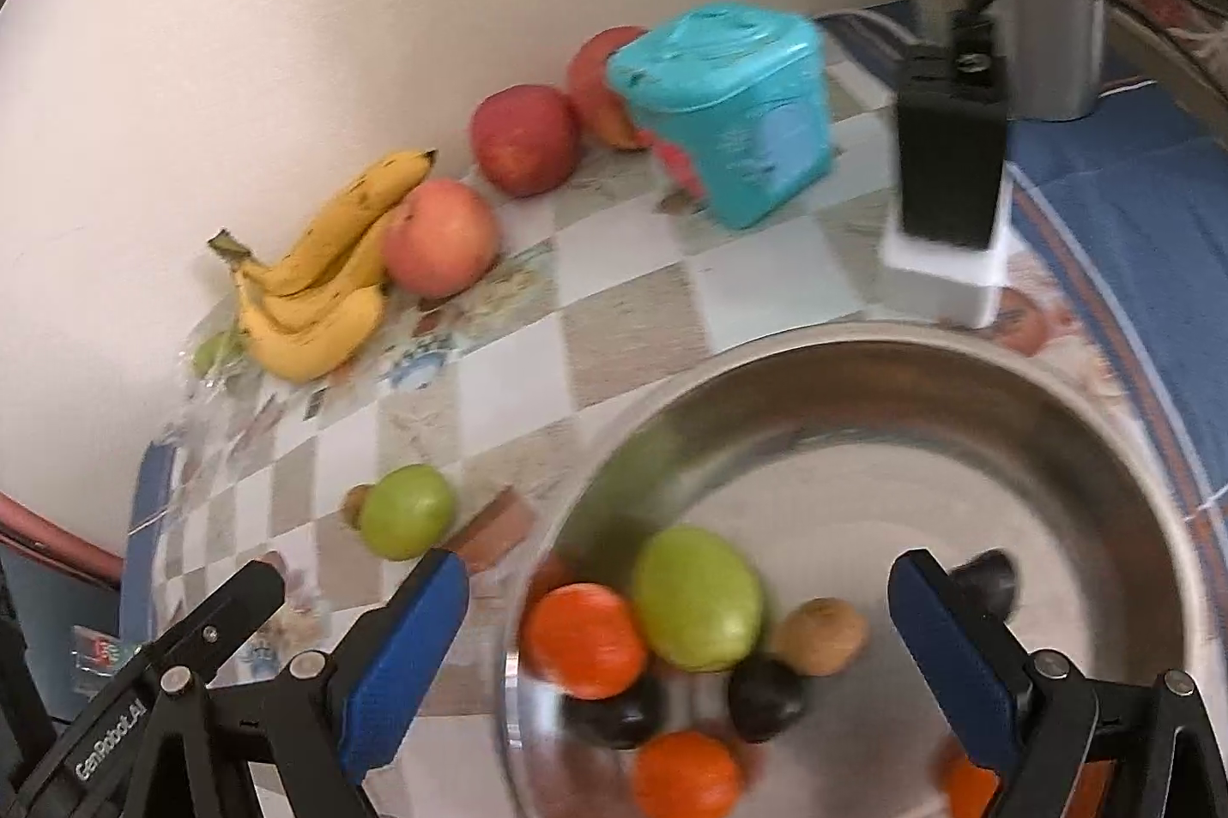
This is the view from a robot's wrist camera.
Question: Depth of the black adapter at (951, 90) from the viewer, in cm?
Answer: approx. 12 centimeters

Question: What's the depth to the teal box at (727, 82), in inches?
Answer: approx. 7 inches

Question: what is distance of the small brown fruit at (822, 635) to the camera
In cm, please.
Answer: approx. 14 centimeters

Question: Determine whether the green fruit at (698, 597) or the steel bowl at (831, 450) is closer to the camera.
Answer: the green fruit

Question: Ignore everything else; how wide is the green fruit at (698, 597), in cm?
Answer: approx. 4 centimeters

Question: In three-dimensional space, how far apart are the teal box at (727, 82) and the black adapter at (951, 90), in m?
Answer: approx. 0.09 meters

